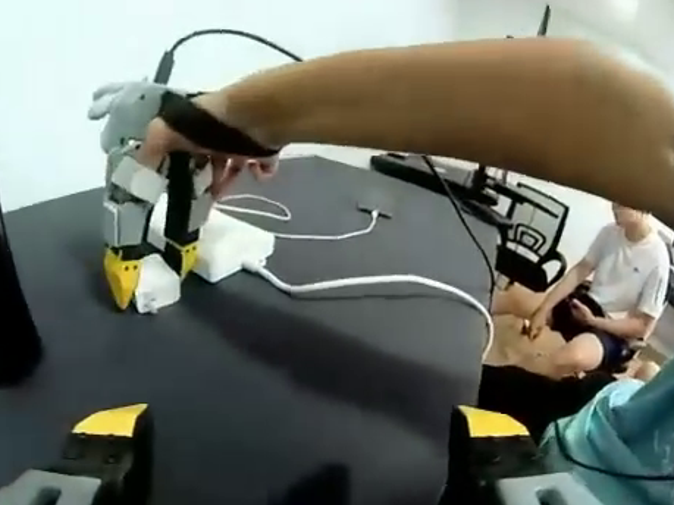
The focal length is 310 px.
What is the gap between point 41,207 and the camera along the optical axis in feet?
1.15

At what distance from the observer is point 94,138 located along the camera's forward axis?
0.43 metres

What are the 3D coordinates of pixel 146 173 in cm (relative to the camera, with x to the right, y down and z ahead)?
(-12.7, -5.6, 17.6)

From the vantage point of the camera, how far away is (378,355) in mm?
251

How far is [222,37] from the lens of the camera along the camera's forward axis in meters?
0.58

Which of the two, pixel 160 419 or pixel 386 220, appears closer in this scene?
pixel 160 419

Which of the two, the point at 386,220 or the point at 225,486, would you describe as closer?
the point at 225,486

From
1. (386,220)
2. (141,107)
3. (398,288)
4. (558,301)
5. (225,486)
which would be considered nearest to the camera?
(225,486)

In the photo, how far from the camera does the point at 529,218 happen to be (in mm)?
1854

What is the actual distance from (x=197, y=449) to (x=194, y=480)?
0.02 metres

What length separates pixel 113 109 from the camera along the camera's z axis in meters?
0.17

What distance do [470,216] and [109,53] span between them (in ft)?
3.10

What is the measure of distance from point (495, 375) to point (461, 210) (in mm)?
539

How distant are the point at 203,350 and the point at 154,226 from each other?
0.19 m

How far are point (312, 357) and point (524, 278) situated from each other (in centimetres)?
196.1

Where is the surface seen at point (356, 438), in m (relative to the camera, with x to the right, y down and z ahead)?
(0.015, 0.119, 0.174)

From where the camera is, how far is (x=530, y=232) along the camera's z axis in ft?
6.17

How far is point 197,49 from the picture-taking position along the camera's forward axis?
540 millimetres

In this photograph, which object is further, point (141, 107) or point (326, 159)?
point (326, 159)

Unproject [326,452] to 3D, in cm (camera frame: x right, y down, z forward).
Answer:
(-0.3, 12.1, 16.0)

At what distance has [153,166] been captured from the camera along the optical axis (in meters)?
0.18

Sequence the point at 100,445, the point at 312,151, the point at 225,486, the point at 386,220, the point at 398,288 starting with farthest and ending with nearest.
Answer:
the point at 312,151 > the point at 386,220 > the point at 398,288 > the point at 225,486 > the point at 100,445

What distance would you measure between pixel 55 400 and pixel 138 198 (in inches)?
6.17
